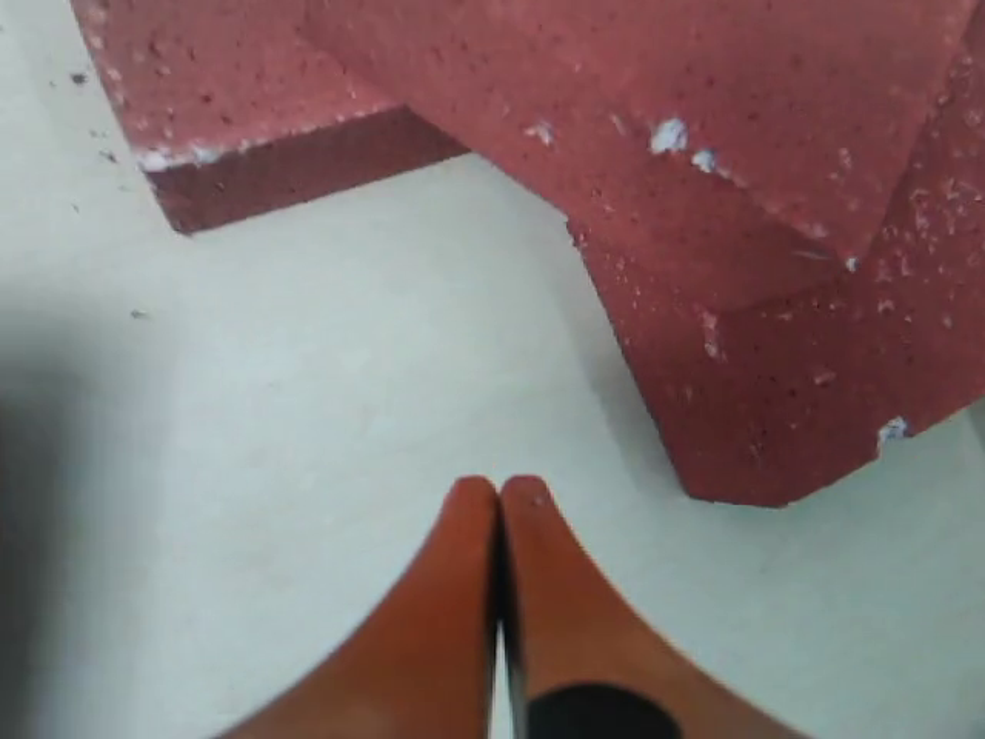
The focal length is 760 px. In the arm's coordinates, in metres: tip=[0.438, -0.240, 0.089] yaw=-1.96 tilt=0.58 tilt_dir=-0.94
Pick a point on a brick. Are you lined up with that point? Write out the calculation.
Brick: at (243, 122)
Where the gripper would land: (382, 492)
Error right in the image ≈ -0.040 m
Error up in the image ≈ 0.084 m
Image right, in the arm's axes = (cos(yaw), sin(yaw)) = (cos(-1.96), sin(-1.96)) = (-0.379, -0.925)
Image up, in the arm's axes = (-sin(yaw), cos(yaw)) = (0.925, -0.379)
Move = error right × image right + error up × image up = -0.040 × (-0.379, -0.925) + 0.084 × (0.925, -0.379) = (0.093, 0.005) m
Goal = tip + move = (0.438, -0.240) + (0.093, 0.005) = (0.531, -0.235) m
Distance to move = √(0.093² + 0.005²) = 0.093 m
Lined up (within 0.02 m)? 0.093 ≥ 0.02, so no
